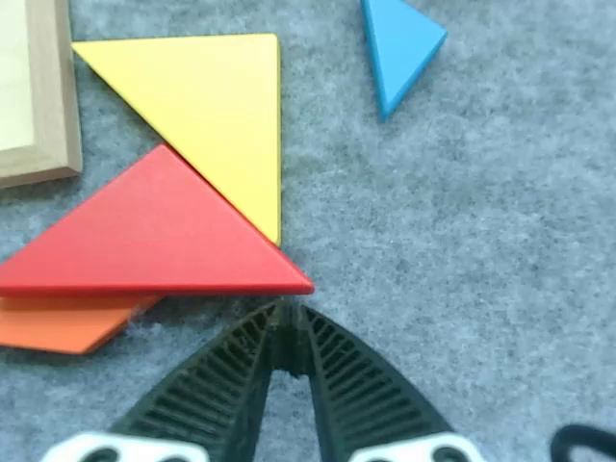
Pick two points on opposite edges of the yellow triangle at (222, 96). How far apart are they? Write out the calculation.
True size ≈ 4.7 cm
Edges: (173, 147), (277, 39)
Size in the image = √((277 - 173)² + (147 - 39)²) = 150 px
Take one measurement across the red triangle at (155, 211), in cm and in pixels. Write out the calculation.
True size ≈ 4.5 cm
Edges: (155, 148), (156, 293)
Size in the image = √((156 - 155)² + (293 - 148)²) = 145 px
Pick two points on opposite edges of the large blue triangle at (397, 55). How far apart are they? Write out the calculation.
True size ≈ 2.1 cm
Edges: (371, 60), (438, 48)
Size in the image = √((438 - 371)² + (60 - 48)²) = 68 px
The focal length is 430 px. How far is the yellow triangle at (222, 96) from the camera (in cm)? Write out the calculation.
Depth = focal length × true size / size in the image = 430 × 4.7 / 150 = 13.5 cm
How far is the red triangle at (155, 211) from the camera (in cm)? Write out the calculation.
Depth = focal length × true size / size in the image = 430 × 4.5 / 145 = 13.3 cm
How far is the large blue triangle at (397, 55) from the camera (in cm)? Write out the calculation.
Depth = focal length × true size / size in the image = 430 × 2.1 / 68 = 13.3 cm
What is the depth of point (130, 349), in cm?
13.4
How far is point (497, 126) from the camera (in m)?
0.14
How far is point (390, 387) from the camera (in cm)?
9.1
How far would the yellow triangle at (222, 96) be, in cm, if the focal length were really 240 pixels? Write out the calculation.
Depth = focal length × true size / size in the image = 240 × 4.7 / 150 = 7.5 cm
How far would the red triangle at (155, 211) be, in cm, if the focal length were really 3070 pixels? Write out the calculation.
Depth = focal length × true size / size in the image = 3070 × 4.5 / 145 = 95.3 cm
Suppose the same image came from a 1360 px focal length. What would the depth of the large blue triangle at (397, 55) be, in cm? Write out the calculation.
Depth = focal length × true size / size in the image = 1360 × 2.1 / 68 = 42.0 cm
